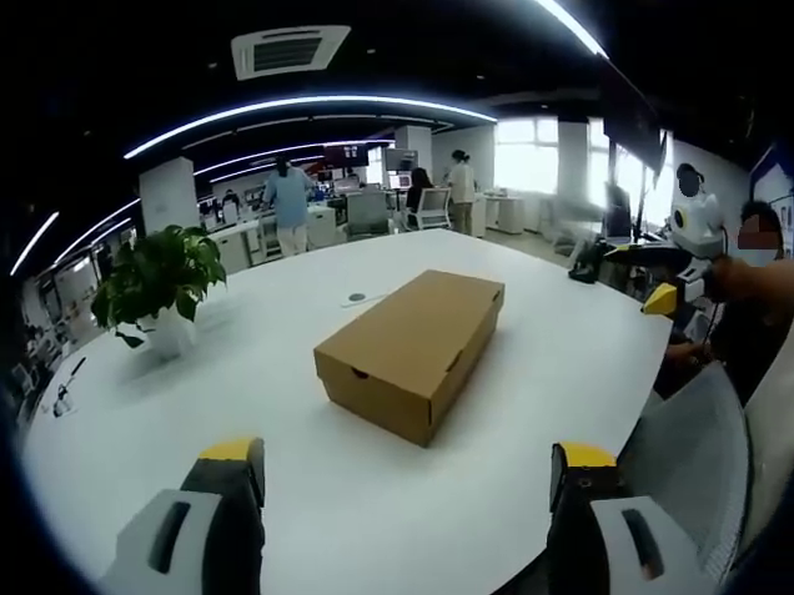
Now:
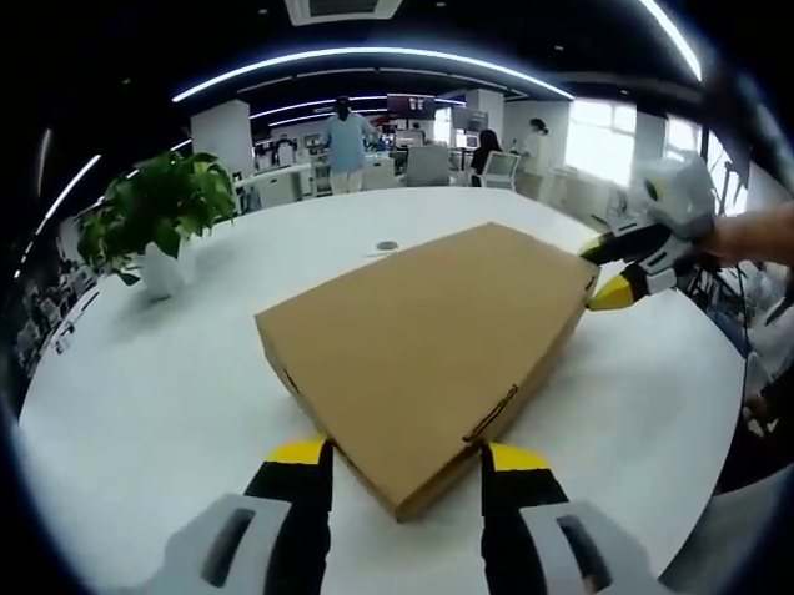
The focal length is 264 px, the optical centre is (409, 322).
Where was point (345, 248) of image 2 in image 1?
[326, 303]
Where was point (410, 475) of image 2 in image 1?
[426, 391]
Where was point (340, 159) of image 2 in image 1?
[285, 215]
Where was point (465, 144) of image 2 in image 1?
[398, 184]
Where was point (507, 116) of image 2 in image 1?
[435, 149]
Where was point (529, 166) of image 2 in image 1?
[459, 196]
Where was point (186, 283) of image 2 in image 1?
[193, 343]
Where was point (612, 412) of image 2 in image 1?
[538, 374]
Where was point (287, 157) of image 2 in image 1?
[232, 215]
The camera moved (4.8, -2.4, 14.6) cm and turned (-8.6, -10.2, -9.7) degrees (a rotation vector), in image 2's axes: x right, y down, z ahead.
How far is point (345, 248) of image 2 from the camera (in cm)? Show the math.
In image 1: (326, 303)
Lens distortion: small
Without the rotation = (326, 303) rotated by (8.6, 10.2, 9.7) degrees = (381, 254)
Disparity in x = 381 - 345 = 36 px
Pixels from centre = 381 - 409 = -28 px
Depth = (focal length * move right - pixels from centre * move ahead) / disparity = (264 * 4.8 - (-28) * 14.6) / 36 = (1267.2 - (-408.8)) / 36 = 1676 / 36 = 46.6 cm
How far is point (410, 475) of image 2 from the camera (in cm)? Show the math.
In image 1: (426, 391)
Lens distortion: too large to triangulate
Depth ~ 8.5 cm
